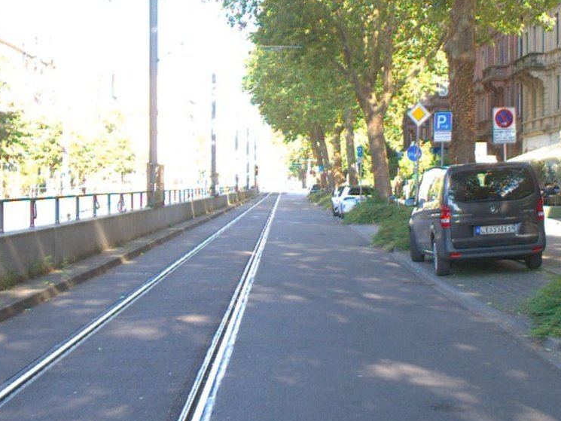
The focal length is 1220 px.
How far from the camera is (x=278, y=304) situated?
1735 centimetres

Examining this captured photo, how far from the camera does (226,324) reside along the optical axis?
1504cm

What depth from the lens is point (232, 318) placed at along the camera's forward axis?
15.6 metres

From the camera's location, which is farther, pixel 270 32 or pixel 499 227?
pixel 270 32

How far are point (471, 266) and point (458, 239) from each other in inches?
24.4

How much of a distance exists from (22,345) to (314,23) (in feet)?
122

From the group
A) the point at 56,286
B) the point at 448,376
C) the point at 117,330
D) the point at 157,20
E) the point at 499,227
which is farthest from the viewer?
the point at 157,20

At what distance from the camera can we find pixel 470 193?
2094 centimetres

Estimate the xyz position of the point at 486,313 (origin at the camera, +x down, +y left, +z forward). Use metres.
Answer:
(1.30, -2.74, 16.13)

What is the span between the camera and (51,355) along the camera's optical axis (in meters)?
12.3

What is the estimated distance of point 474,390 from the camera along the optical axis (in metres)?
10.1

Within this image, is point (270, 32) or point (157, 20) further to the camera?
point (270, 32)

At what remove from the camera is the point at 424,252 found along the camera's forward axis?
24.2 metres

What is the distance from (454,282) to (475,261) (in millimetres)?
697

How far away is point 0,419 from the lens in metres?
9.04

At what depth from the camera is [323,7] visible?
1872 inches

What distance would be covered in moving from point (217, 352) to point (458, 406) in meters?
3.66

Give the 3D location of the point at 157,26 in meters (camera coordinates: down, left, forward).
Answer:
(-5.08, 3.57, 35.21)

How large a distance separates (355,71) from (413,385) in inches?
1550

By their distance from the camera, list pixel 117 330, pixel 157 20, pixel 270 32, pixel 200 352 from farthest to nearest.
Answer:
pixel 270 32, pixel 157 20, pixel 117 330, pixel 200 352

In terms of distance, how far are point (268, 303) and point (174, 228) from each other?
22025 millimetres

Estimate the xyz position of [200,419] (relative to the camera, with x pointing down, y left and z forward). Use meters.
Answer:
(1.45, 0.58, 8.89)

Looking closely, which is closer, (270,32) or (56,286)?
(56,286)
